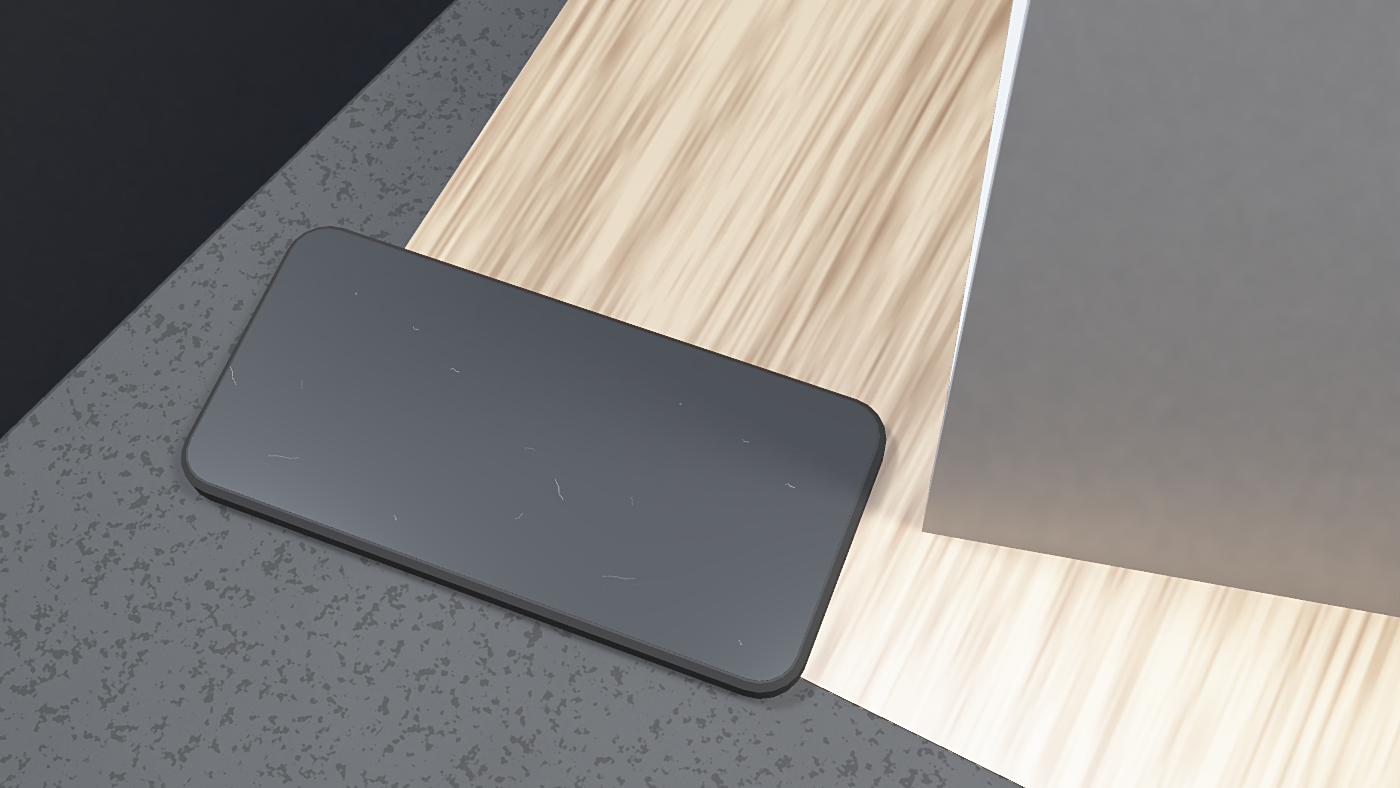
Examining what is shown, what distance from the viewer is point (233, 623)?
0.416 metres

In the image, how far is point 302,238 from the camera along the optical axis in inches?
17.53

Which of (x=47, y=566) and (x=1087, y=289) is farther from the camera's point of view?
(x=47, y=566)

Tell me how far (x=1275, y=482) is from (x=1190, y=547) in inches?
1.61

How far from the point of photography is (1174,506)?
1.238ft

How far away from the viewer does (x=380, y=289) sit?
0.439 metres

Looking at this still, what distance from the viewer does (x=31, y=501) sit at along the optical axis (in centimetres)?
43.0

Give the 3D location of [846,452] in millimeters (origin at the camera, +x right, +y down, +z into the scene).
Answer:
(32, 13, 418)

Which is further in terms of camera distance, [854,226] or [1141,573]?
[854,226]

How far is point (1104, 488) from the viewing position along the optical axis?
0.376 metres

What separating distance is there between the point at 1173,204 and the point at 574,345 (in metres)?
0.182

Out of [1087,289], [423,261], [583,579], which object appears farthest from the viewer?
[423,261]

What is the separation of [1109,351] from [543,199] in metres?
0.175

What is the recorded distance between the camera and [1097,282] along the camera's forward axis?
0.995ft

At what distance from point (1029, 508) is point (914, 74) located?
0.127m

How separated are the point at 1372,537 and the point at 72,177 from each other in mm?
786

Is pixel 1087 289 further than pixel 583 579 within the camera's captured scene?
No

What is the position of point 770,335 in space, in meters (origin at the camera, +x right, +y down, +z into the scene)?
(0.016, -0.014, 0.439)

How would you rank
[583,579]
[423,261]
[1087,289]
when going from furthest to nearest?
[423,261] → [583,579] → [1087,289]

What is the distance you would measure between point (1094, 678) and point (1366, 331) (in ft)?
0.416

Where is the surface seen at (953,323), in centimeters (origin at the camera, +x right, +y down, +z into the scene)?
(5.9, -1.6, 43.9)

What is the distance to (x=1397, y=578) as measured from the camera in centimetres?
38.7

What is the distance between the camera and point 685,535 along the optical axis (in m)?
0.411
